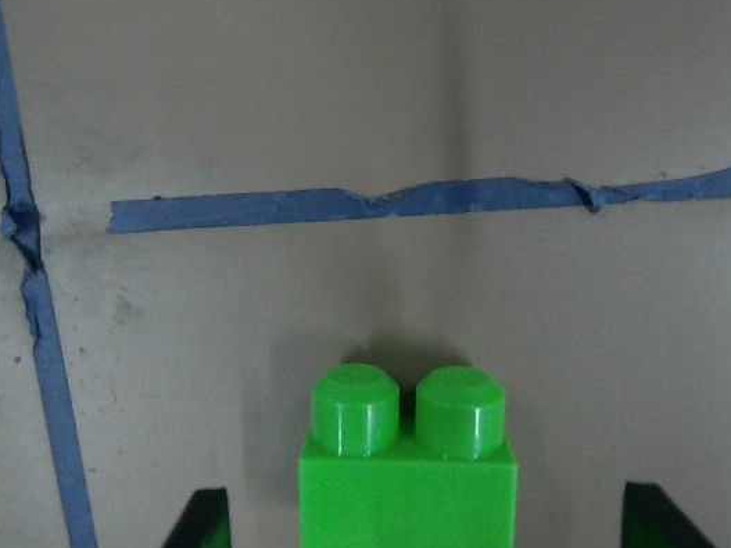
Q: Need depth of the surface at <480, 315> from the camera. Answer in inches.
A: 8.1 inches
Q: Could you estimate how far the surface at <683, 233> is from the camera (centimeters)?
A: 19.7 centimeters
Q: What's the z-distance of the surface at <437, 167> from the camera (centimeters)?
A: 19.6 centimeters
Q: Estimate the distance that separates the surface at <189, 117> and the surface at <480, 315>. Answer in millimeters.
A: 110 millimeters
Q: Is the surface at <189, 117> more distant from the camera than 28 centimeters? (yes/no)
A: no
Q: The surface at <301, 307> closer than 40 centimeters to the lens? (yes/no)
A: yes
